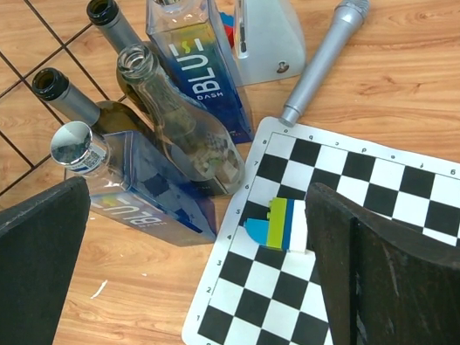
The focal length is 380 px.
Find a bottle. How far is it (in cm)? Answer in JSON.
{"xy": [145, 196], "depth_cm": 31.2}
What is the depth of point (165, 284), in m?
0.516
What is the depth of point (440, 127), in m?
0.504
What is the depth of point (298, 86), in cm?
55.3
